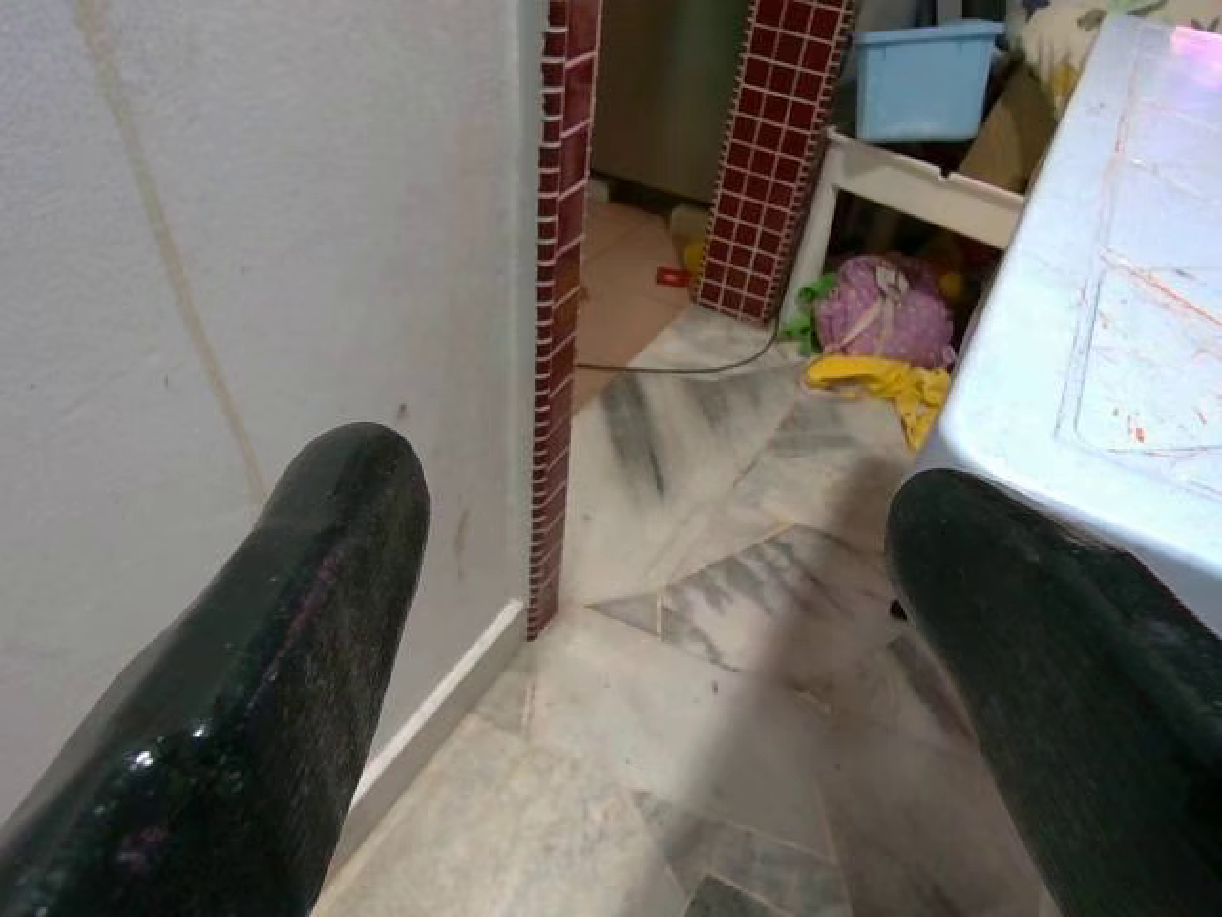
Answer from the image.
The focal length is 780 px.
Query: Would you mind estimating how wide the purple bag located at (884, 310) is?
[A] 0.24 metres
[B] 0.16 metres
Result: [A]
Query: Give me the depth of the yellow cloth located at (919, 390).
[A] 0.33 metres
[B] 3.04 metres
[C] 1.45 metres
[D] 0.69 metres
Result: [C]
